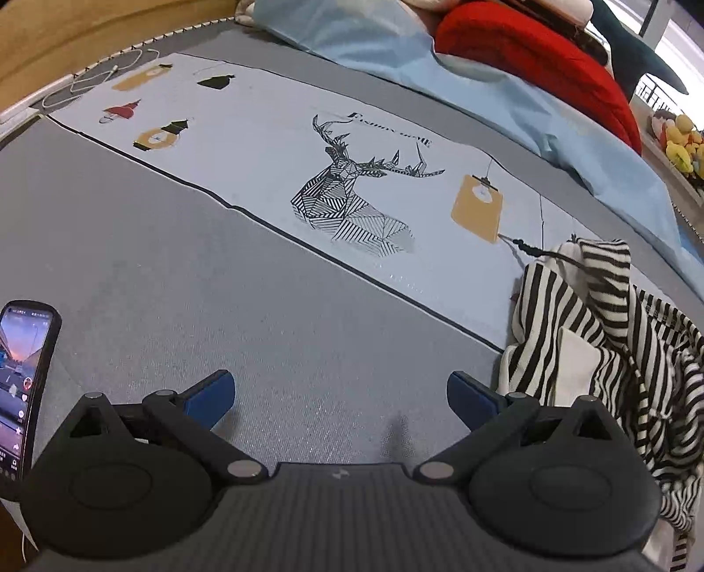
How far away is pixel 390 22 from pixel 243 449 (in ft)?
2.542

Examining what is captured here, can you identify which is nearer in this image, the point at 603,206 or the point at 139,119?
the point at 139,119

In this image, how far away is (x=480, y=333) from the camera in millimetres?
269

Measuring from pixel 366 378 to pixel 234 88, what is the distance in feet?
1.592

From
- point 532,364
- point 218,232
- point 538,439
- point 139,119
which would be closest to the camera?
point 538,439

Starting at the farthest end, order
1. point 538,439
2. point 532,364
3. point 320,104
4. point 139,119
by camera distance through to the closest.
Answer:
point 320,104 → point 139,119 → point 532,364 → point 538,439

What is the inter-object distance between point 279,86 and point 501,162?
0.388 metres

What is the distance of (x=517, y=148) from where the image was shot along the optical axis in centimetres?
52.2

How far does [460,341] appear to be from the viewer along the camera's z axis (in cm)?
26.1

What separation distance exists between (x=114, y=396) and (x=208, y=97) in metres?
0.437

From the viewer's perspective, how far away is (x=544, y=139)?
0.521 metres

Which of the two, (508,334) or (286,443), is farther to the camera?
(508,334)

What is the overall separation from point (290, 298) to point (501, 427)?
7.77 inches

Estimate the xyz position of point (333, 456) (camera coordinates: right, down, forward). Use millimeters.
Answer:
(-6, 105, 194)

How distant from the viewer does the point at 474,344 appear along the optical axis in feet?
0.858

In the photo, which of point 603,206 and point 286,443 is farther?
point 603,206

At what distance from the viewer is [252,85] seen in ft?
1.473

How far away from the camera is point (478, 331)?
0.269 m

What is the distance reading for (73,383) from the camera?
175 mm

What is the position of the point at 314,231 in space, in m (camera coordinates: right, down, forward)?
(-0.026, -0.057, 0.294)

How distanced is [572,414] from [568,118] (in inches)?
28.50

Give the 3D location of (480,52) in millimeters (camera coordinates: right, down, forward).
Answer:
(302, -531, 529)

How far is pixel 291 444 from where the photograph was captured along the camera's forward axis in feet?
0.634
